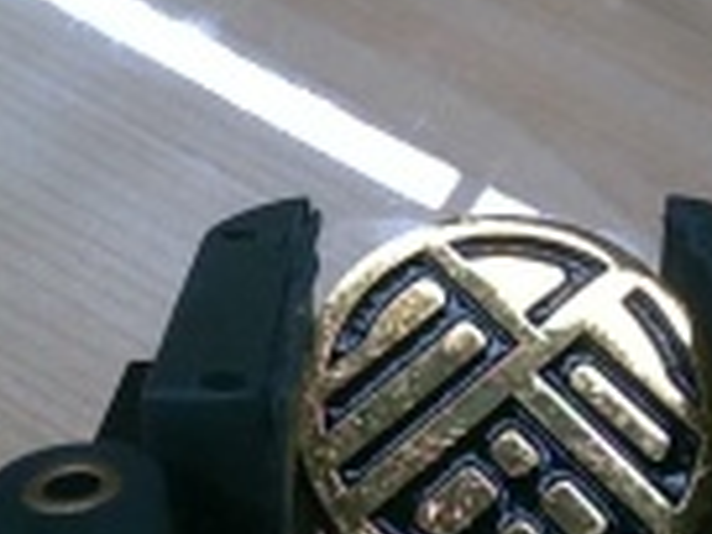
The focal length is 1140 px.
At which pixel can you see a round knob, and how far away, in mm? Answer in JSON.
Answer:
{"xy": [515, 426], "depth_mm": 82}

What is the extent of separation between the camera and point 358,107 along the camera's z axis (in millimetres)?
186

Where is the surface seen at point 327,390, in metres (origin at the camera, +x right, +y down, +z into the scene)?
(-0.002, 0.009, 0.084)

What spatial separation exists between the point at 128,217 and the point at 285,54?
4.0cm

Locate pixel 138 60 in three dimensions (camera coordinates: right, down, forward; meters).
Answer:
(-0.036, -0.035, 0.190)

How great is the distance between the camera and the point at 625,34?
0.195m

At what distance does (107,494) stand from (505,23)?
0.145 metres

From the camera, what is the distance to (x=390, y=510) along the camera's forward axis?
0.080 metres

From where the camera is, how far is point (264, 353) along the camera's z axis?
76 mm

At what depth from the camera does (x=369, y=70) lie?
0.622 feet

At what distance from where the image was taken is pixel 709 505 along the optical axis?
8.0cm

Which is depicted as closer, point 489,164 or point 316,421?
point 316,421

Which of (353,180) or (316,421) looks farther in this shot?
(353,180)

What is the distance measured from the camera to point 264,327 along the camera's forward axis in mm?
79

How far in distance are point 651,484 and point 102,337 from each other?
0.102m

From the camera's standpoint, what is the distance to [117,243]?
0.564ft

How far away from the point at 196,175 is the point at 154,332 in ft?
0.091
